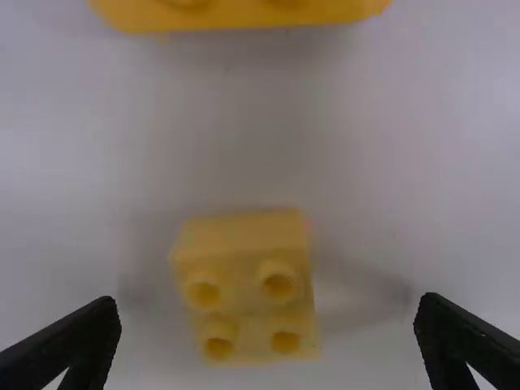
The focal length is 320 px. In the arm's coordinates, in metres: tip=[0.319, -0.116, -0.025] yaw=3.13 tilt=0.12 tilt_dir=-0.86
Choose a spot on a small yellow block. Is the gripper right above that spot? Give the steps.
Small yellow block: pixel (248, 284)
Going straight down, the gripper lands at: (268, 313)
Gap right in the picture: about -0.002 m
Gap up in the picture: about 0.024 m
Picture right, in the arm's axes = (cos(yaw), sin(yaw)) = (cos(3.13), sin(3.13)) = (-1.000, 0.012)
Picture up, in the arm's axes = (-sin(yaw), cos(yaw)) = (-0.012, -1.000)
Move = gap right * picture right + gap up * picture up = -0.002 * (-1.000, 0.012) + 0.024 * (-0.012, -1.000) = (0.002, -0.024) m
New position = tip + move = (0.319, -0.116) + (0.002, -0.024) = (0.321, -0.140) m
Length of the move = sqrt(0.002^2 + (-0.024)^2) = 0.024 m
Lined up (within 0.02 m)? 0.024 >= 0.02, so no
